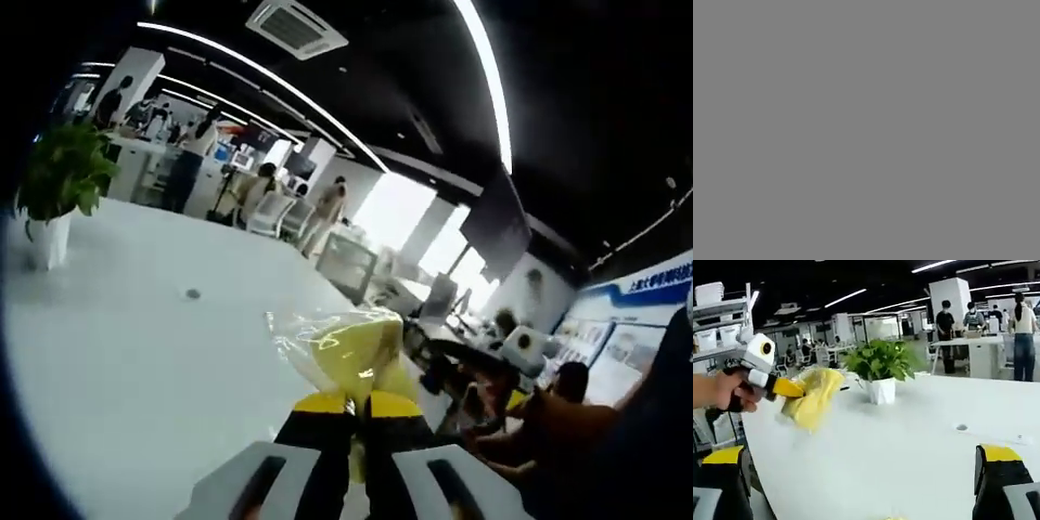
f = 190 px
shallower of the table seen at 933,451 and the potted green plant seen at 881,366: the table
the bagged yellow block seen at 815,396 z distance from camera: 24.8 cm
the spot at pixel 796,325 depth value: 534.3 cm
measured depth of the spot at pixel 916,509: 33.0 cm
dist the table seen at 933,451 to the bagged yellow block seen at 815,396: 41.3 cm
farther item, the spot at pixel 722,431 vs the spot at pixel 892,331: the spot at pixel 892,331
